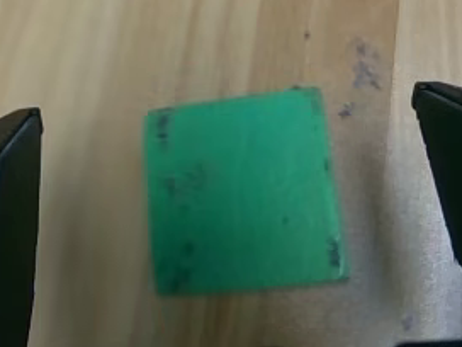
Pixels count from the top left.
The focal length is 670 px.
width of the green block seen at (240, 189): 39 mm
